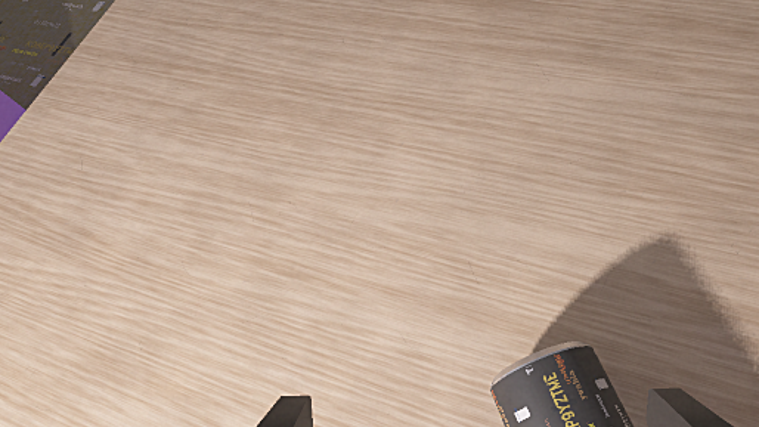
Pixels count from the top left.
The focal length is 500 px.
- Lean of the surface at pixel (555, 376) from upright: 87 degrees
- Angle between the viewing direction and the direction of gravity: 34 degrees
